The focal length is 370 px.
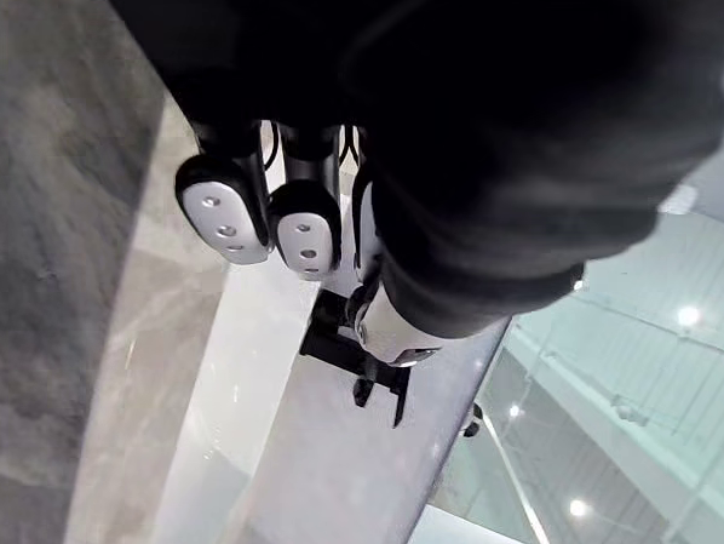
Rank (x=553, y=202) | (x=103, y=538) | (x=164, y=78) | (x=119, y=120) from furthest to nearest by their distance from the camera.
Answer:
(x=103, y=538), (x=119, y=120), (x=164, y=78), (x=553, y=202)

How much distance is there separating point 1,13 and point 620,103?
0.555 ft

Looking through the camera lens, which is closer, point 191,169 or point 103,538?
point 191,169

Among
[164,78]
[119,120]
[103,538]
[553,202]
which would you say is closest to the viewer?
[553,202]

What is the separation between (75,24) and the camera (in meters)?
0.113

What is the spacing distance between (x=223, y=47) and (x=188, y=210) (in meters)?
0.048

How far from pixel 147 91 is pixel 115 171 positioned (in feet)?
0.088

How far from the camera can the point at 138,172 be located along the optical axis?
4.70 inches

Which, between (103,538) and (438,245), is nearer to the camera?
(438,245)

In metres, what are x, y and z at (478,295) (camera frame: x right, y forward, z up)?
(0.022, 0.069, -0.005)

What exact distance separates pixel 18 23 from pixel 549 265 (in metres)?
0.165

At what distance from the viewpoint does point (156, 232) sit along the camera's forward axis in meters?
0.126

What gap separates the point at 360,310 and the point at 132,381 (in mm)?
99

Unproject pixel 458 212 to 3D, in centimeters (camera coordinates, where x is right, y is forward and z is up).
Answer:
(1.5, 5.6, 0.9)

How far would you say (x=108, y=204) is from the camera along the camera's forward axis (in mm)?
122

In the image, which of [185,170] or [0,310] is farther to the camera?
[0,310]

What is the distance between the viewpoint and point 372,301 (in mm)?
107

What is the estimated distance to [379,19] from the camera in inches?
1.98

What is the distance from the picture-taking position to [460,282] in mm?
69

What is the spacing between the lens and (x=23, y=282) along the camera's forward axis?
0.420 ft

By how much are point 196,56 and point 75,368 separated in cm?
12.2

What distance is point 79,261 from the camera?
0.411 feet

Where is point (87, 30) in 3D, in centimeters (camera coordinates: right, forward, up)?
(-8.2, 11.3, 7.2)
